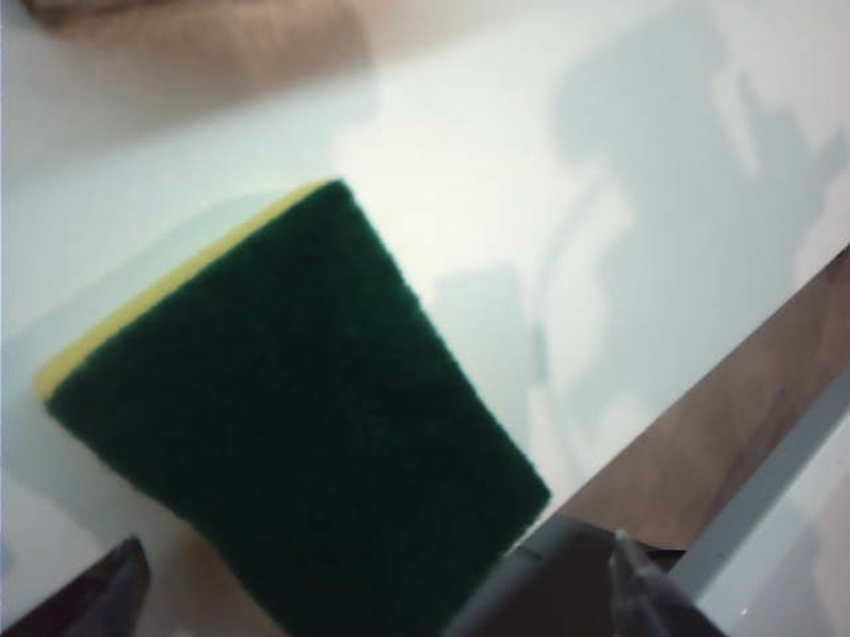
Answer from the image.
- finger-to-sponge seen at (279, 392) gap: 44 millimeters
